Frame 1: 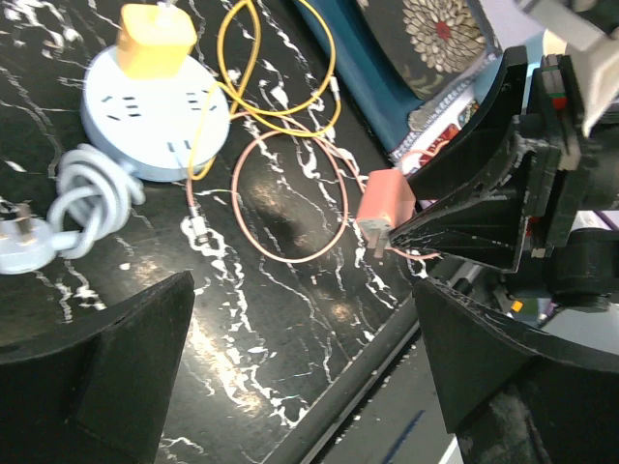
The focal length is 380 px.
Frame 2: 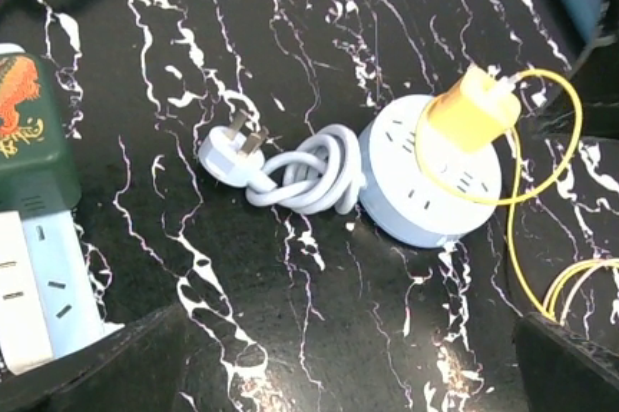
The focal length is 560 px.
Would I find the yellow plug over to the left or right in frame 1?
left
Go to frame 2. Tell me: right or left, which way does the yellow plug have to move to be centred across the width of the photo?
left
